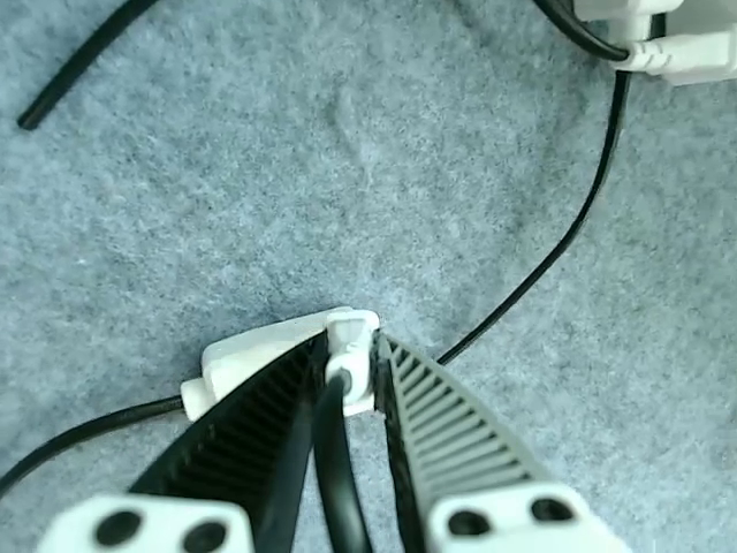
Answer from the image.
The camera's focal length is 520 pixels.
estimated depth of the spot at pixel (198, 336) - 15.6 centimeters
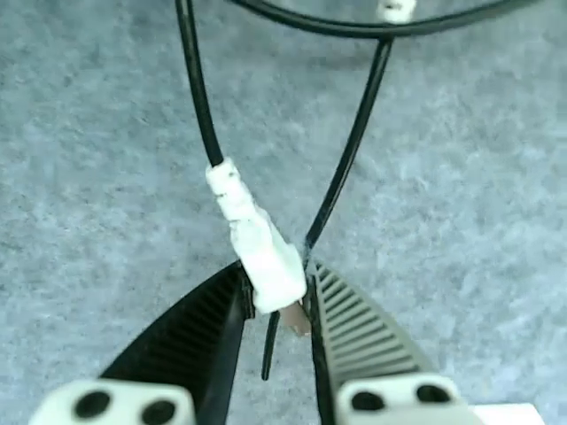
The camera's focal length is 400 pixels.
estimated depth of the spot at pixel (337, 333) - 9.3 centimeters
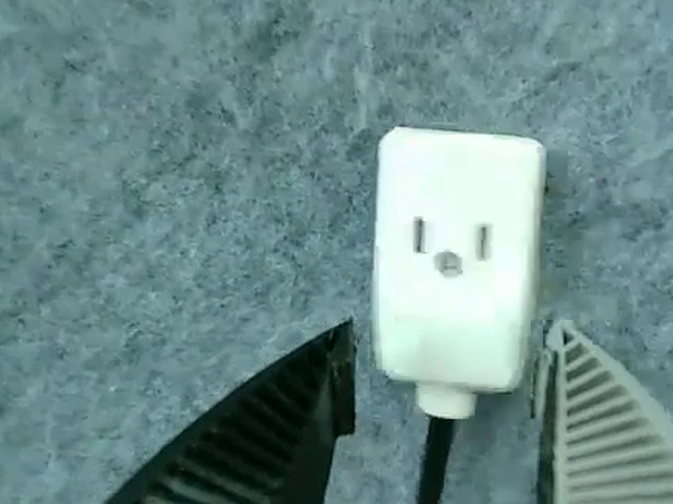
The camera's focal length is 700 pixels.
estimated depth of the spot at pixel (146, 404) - 16.7 centimeters
